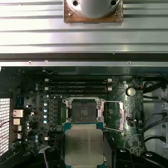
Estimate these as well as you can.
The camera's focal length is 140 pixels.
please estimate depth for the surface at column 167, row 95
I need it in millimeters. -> 352 mm
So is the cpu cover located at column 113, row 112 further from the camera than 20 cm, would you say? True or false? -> True
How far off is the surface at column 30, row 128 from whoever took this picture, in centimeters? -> 32.4 cm
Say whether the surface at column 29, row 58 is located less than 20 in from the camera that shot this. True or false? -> True
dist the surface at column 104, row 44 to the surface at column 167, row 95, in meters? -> 0.203 m
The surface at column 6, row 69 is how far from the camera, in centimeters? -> 22.2 cm
